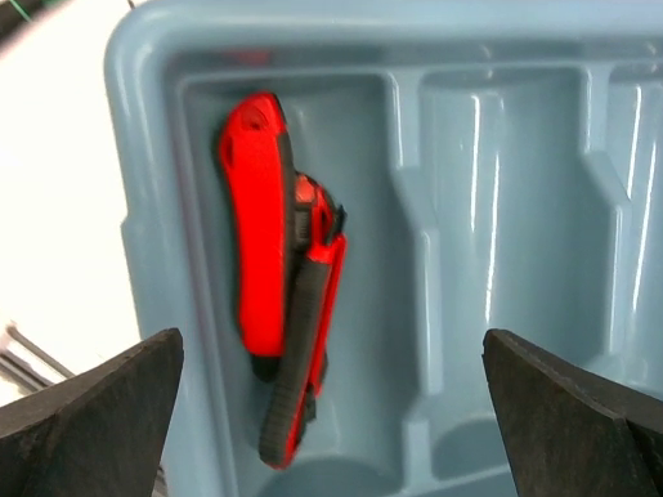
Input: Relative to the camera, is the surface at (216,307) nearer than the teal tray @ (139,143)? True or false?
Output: False
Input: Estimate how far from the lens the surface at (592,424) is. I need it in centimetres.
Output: 8.5 cm
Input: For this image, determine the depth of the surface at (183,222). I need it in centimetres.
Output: 21.1 cm
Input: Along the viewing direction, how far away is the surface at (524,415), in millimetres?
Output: 116 mm
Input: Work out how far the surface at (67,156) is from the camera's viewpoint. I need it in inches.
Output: 10.6 in
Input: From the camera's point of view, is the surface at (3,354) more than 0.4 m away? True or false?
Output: False
